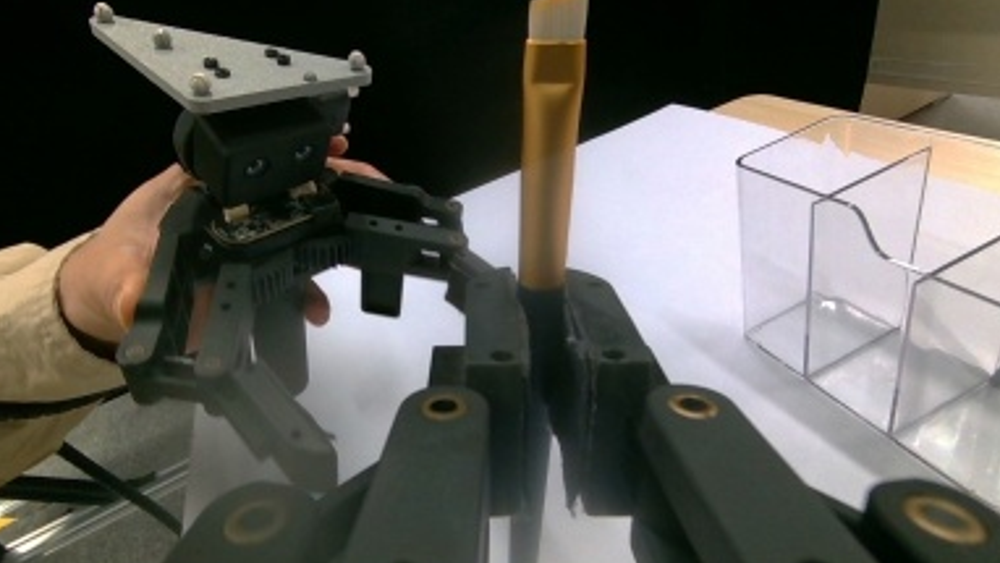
[request] Locate the gold ferrule in 3D relative to the camera. Output x, y, z in centimetres, where the axes are x right, y down, z forward.
[reply] 0.9, -3.1, 7.9
